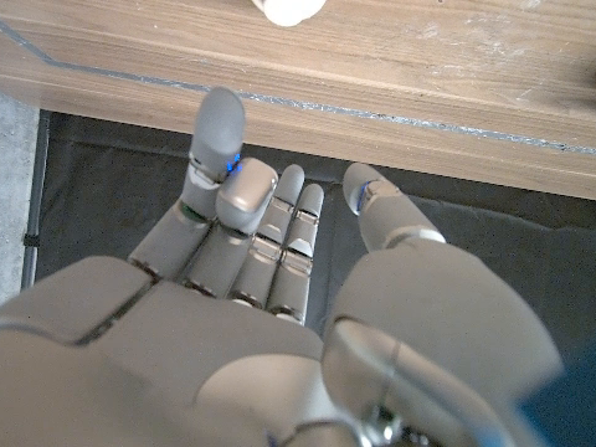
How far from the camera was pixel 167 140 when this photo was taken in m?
0.579

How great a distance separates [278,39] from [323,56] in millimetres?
43

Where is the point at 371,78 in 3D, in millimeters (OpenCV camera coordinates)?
(70, -131, 287)

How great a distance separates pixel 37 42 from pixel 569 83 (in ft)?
1.689

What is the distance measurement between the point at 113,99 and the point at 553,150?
656 millimetres

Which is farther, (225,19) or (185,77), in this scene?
(185,77)

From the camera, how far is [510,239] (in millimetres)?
691

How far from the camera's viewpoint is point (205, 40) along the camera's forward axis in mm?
248

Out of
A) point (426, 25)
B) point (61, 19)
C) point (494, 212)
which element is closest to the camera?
point (426, 25)

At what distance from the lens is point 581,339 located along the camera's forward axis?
0.712m

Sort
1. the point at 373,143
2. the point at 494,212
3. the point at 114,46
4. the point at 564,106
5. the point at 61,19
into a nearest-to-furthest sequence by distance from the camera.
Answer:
the point at 61,19
the point at 114,46
the point at 564,106
the point at 373,143
the point at 494,212

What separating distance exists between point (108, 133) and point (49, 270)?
1.029ft

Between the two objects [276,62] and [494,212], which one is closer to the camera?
[276,62]

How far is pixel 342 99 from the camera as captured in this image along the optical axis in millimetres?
339

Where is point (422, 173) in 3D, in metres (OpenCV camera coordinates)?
(0.273, -0.102, 0.659)

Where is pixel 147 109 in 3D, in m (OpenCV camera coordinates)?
(-0.262, -0.181, 0.459)

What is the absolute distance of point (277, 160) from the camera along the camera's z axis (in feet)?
2.006

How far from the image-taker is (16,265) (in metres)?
0.542

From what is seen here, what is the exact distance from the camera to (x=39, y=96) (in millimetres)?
459

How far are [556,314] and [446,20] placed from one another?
772mm

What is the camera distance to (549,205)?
0.706 meters

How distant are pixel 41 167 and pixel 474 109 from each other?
791mm
